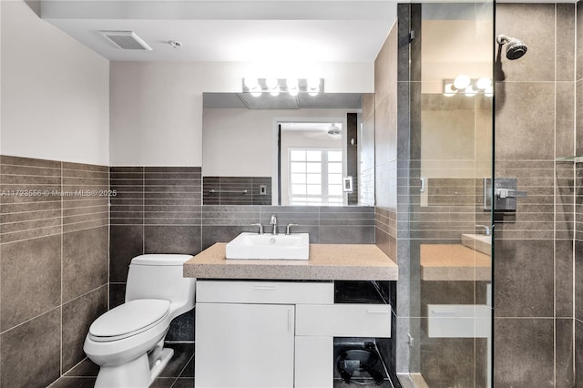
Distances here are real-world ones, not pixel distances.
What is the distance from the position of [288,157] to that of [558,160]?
170cm

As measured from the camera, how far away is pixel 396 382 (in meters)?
1.89

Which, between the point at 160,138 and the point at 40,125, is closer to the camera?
the point at 40,125

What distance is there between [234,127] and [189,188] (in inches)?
23.8

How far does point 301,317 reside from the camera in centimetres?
186

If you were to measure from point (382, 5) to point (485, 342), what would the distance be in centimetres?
179

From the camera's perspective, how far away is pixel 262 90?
2482 millimetres

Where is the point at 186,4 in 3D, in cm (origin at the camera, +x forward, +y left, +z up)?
(189, 62, 113)

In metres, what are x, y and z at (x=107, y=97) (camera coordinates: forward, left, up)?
(2.48, 1.44, 0.75)

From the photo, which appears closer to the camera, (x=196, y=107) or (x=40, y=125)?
(x=40, y=125)

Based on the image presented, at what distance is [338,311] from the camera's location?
72.9 inches

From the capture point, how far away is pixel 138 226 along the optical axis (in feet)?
8.25

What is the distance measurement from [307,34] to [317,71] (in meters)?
0.47

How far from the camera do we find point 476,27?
3.77ft

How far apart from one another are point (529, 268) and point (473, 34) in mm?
1424

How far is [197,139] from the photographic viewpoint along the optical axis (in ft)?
8.27

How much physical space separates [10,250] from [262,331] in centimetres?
144

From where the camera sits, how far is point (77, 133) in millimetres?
2180

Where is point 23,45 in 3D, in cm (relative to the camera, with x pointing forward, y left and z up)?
(176, 148, 82)

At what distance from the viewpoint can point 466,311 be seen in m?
1.25

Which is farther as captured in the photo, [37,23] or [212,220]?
[212,220]
